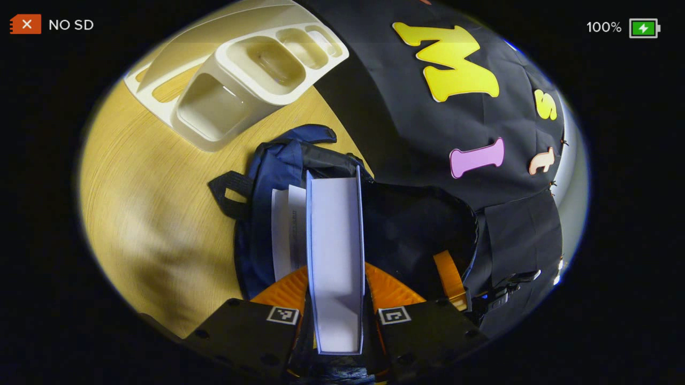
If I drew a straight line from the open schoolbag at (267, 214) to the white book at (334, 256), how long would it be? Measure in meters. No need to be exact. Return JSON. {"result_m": 0.14}
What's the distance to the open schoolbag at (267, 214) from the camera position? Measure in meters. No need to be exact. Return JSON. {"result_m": 0.21}
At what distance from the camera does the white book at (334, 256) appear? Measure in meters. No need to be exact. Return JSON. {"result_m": 0.11}
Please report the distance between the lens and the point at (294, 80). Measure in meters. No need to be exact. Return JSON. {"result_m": 0.14}
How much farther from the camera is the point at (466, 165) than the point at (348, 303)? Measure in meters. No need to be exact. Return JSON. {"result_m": 0.43}
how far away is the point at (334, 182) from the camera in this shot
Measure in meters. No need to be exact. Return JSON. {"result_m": 0.13}
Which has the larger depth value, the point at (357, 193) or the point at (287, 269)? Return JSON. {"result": "point at (287, 269)"}
